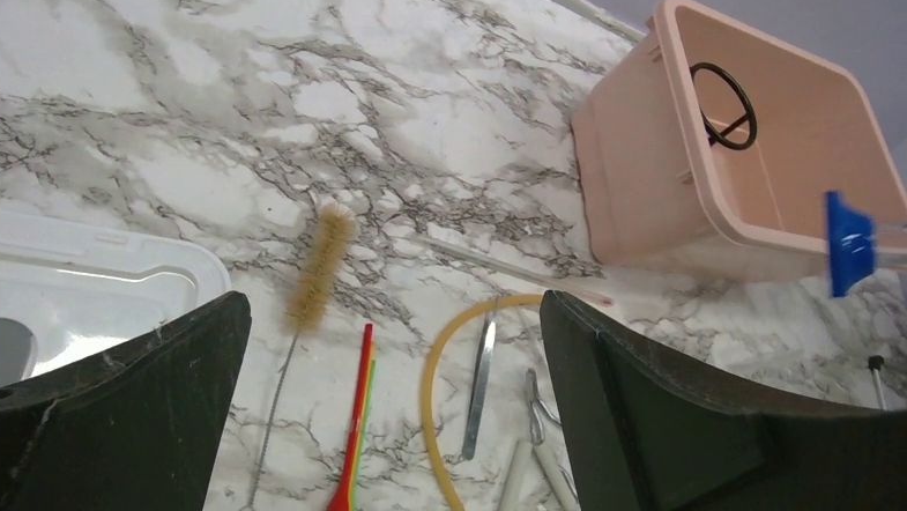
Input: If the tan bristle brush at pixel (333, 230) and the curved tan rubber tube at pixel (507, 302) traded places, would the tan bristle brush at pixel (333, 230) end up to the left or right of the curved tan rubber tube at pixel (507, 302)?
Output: Right.
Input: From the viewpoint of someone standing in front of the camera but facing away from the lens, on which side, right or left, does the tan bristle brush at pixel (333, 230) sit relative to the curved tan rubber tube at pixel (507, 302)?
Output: Left.
